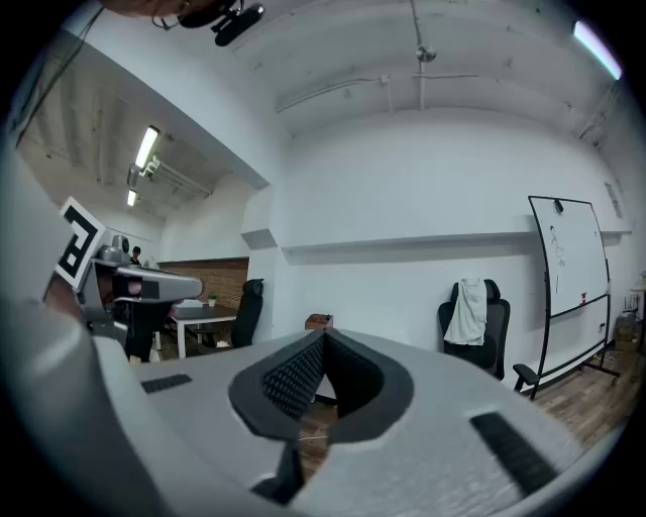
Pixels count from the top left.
Where along the depth axis is the wooden box at x=319, y=321, counting from the camera?
A: 3.9 feet
B: 2.3 feet

A: 3.9 feet

Depth of pixel x=406, y=272 from the viewer?
A: 3.8 feet
B: 1.8 feet
C: 8.2 feet

A: 3.8 feet

Tell me the distance from the viewpoint to pixel x=397, y=289.
A: 3.8 feet
B: 7.0 feet

A: 3.8 feet

How far away from the viewer does pixel x=378, y=173 sit?
A: 4.1 feet
B: 8.7 feet

A: 4.1 feet

How far from the camera would you say pixel x=205, y=188 is?
A: 2.5 feet
B: 4.7 feet
C: 8.8 feet

C: 8.8 feet

From where the camera stands, is pixel x=210, y=191 or pixel x=352, y=276 closer?
A: pixel x=210, y=191
B: pixel x=352, y=276

B: pixel x=352, y=276

